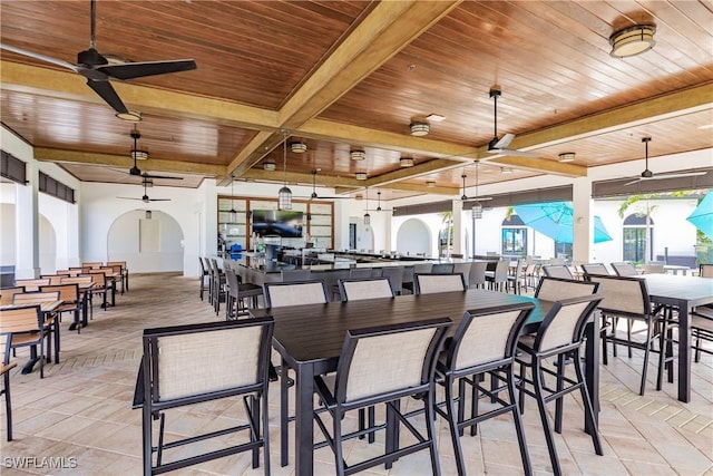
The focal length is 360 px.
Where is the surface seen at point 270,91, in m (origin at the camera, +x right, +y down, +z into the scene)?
(-0.92, -1.55, 3.78)

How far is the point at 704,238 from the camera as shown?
7484 mm

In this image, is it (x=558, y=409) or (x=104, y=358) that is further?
(x=104, y=358)

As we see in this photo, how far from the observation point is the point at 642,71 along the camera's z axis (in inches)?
130

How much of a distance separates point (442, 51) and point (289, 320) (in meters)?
2.43

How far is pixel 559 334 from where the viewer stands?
7.06 feet

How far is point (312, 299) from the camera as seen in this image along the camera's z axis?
2.78 metres

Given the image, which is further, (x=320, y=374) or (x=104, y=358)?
(x=104, y=358)

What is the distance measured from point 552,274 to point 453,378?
2691 millimetres

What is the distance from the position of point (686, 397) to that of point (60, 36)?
5.58m

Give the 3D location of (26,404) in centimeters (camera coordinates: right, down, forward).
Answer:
(-256, 129, 275)

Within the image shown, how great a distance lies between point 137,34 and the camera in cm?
266

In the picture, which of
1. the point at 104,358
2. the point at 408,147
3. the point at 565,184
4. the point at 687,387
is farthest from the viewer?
the point at 565,184

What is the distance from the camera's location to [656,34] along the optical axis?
2.65 m

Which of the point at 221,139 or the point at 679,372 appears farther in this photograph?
the point at 221,139

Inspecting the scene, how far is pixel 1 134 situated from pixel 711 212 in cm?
1110

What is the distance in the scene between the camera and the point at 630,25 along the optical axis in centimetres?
252

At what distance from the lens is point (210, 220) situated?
960 cm

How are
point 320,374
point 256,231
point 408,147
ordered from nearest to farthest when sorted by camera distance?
point 320,374 < point 408,147 < point 256,231

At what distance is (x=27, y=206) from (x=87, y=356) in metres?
3.59

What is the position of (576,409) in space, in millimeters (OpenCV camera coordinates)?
(1662, 1296, 2684)

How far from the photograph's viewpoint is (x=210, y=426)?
2.46 m

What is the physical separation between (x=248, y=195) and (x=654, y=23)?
9583 millimetres
